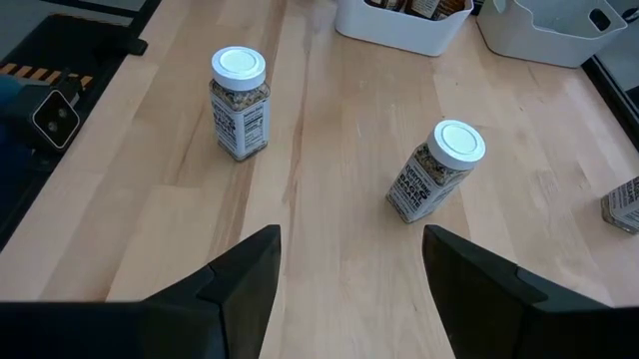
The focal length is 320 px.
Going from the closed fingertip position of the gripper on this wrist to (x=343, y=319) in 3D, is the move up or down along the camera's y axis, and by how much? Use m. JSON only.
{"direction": "down", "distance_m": 0.099}

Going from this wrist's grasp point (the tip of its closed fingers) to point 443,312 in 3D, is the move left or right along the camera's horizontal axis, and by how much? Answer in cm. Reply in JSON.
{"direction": "right", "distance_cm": 2.4}

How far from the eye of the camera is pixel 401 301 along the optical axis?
290mm

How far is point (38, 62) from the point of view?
1481 millimetres

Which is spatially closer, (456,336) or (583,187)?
(456,336)

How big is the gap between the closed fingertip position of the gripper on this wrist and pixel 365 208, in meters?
0.232

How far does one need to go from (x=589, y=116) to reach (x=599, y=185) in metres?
0.147

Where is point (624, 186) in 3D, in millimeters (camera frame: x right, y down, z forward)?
(349, 7, 366)

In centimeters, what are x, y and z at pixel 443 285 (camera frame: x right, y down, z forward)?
(3.5, 2.9, 9.0)

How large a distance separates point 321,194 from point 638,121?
0.505 m

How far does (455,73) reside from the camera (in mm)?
501

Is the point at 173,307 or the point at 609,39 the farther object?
the point at 609,39

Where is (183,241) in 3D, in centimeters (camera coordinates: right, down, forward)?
(-12.2, 5.4, 28.7)

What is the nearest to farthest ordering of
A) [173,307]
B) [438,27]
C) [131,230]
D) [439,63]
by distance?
[173,307], [131,230], [438,27], [439,63]

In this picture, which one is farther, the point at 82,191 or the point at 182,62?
the point at 182,62

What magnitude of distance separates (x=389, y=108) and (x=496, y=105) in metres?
0.173

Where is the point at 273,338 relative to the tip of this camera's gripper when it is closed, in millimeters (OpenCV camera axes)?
(-48, 107, 147)

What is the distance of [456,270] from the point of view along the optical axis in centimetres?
8.3

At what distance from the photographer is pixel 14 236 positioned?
0.872ft

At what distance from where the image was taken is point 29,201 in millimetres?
284

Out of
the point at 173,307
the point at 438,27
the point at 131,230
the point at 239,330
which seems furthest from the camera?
the point at 438,27

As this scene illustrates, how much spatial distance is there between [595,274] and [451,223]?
0.526 ft

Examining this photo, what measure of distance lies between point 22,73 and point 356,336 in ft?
6.206

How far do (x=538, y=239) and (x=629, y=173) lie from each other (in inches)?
8.42

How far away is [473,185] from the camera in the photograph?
0.379 meters

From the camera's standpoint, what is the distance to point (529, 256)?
1.108ft

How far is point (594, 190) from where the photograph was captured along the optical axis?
407 mm
